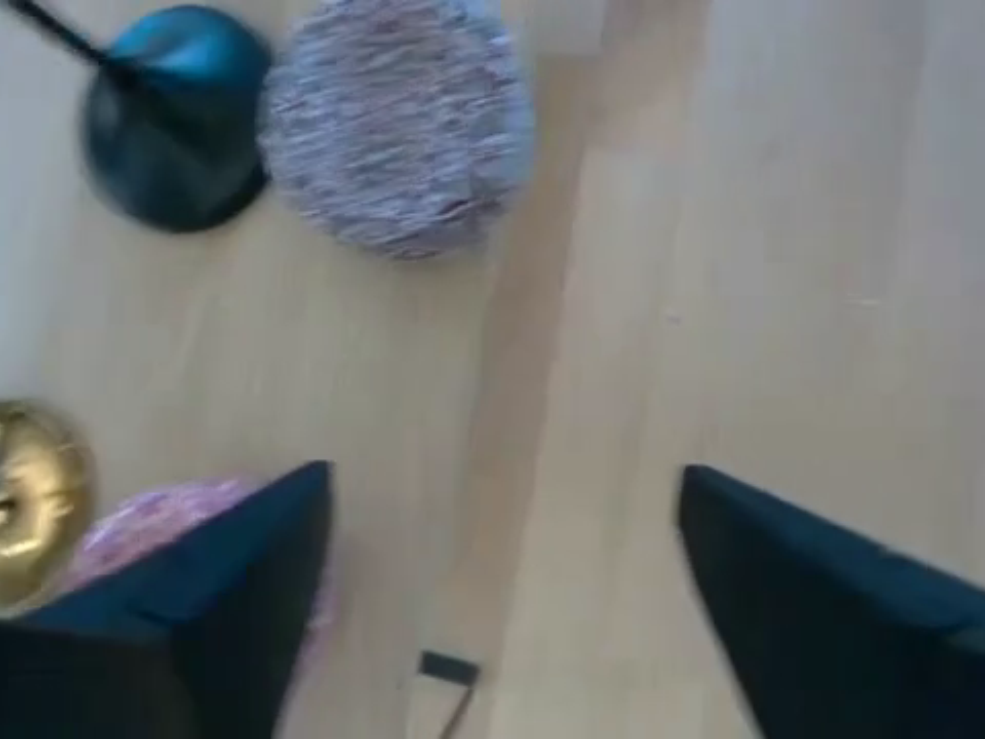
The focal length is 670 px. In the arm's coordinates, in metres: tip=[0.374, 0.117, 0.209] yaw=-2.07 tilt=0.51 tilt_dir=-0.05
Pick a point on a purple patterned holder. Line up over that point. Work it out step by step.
Purple patterned holder: pixel (163, 512)
Going straight down, the gripper lands at: (570, 462)
Offset right in the image ≈ -0.085 m
Offset up in the image ≈ -0.007 m
Image right, in the arm's axes = (cos(yaw), sin(yaw)) = (cos(-2.07), sin(-2.07)) = (-0.479, -0.878)
Image up, in the arm's axes = (-sin(yaw), cos(yaw)) = (0.878, -0.479)
Move = offset right * image right + offset up * image up = -0.085 * (-0.479, -0.878) + (-0.007) * (0.878, -0.479) = (0.035, 0.078) m
Target = tip + move = (0.374, 0.117) + (0.035, 0.078) = (0.409, 0.195) m
Distance to move = sqrt(0.035^2 + 0.078^2) = 0.085 m
Lined up before moving (within 0.02 m)? 0.085 >= 0.02, so no
